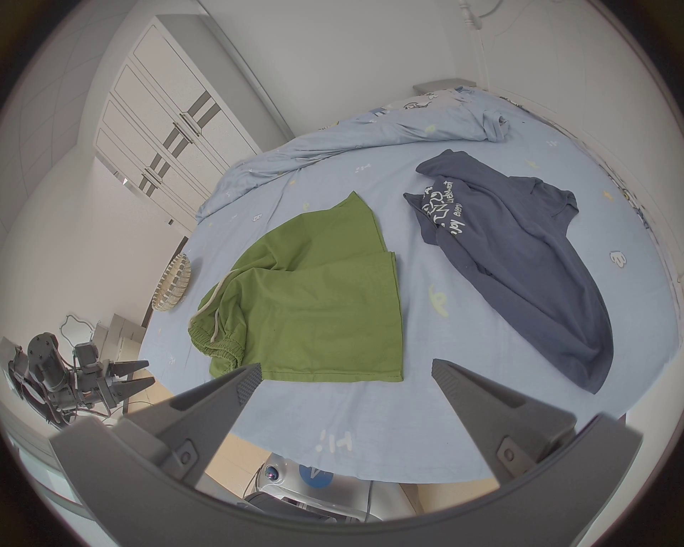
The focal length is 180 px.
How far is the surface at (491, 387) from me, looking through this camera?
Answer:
0.051 m.
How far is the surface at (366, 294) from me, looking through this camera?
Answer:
0.274 m.
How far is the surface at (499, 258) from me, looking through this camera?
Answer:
0.199 m.
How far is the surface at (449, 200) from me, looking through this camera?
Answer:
0.281 m.
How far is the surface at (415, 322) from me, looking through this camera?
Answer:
0.240 m.
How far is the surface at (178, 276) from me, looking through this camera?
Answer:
0.559 m.
